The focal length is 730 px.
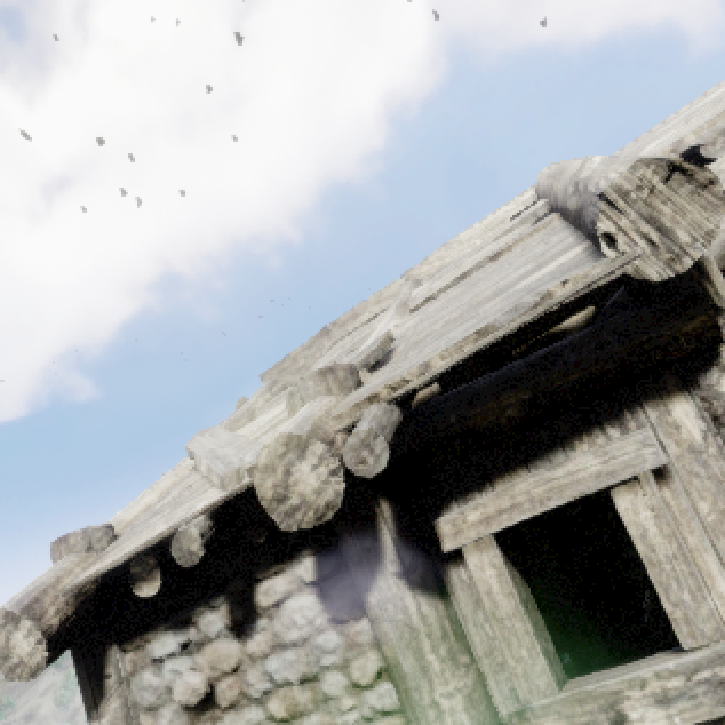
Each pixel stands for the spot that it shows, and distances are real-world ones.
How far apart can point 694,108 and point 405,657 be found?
676 cm

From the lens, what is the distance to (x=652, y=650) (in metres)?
8.01

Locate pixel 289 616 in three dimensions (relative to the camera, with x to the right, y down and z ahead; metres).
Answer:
(-0.50, 1.74, 4.75)

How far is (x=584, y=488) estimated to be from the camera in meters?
4.20

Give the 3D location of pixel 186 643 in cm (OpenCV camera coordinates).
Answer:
(-130, 207, 504)

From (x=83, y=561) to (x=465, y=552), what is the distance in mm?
3020

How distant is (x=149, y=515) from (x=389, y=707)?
264 cm

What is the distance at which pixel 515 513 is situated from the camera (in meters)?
4.32

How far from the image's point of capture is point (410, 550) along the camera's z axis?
443cm

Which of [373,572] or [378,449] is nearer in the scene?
[378,449]

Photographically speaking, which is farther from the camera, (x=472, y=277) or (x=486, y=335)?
(x=472, y=277)

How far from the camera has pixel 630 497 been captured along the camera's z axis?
4143 millimetres

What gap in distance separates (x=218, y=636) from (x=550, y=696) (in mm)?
2311

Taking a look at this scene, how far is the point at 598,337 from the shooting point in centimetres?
438

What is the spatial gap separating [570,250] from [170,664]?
3979mm

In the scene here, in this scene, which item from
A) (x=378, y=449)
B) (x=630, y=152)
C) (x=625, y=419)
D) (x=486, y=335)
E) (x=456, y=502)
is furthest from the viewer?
(x=630, y=152)

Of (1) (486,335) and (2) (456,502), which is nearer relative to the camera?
(1) (486,335)

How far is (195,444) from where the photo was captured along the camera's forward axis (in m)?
6.99

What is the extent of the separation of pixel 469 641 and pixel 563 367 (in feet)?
5.68

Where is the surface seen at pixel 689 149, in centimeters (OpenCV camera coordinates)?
(272, -170, 685)

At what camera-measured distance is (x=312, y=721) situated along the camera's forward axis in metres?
4.49

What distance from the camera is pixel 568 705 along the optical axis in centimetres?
392

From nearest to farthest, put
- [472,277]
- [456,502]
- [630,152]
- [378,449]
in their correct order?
[378,449], [456,502], [472,277], [630,152]
